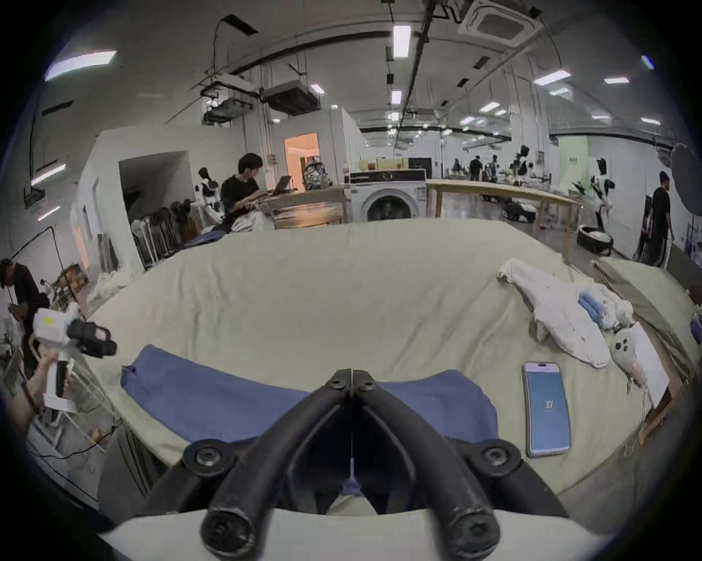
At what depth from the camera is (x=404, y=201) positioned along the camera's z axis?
1.507 m

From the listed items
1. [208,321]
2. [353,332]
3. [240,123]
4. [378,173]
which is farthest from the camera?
[240,123]

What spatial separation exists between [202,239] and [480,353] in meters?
1.479

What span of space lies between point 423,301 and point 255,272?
51.9cm

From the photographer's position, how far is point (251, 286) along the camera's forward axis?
21.94 inches

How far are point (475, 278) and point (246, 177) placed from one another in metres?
2.138

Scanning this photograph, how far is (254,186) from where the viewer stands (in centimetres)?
189.9

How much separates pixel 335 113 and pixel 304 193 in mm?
5500

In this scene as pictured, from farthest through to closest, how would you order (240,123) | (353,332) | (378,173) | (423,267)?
(240,123)
(378,173)
(423,267)
(353,332)

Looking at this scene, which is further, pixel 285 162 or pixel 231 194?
pixel 285 162

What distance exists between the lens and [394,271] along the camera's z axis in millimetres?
548

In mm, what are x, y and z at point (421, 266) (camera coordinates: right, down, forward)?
(198, -41, 559)

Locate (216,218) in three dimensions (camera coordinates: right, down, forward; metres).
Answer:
(-2.647, -1.218, 3.435)

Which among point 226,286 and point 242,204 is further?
point 242,204

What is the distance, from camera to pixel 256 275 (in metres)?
0.619

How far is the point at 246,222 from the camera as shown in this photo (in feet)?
5.903

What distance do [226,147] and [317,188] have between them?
5390 mm

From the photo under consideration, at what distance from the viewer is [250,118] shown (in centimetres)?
462.4

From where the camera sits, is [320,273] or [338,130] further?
[338,130]

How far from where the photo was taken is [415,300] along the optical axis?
1.408 ft

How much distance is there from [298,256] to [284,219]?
1.445m

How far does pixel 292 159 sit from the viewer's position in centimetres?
595.1

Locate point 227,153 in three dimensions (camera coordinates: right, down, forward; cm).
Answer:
(-364.2, -374.8, 466.6)
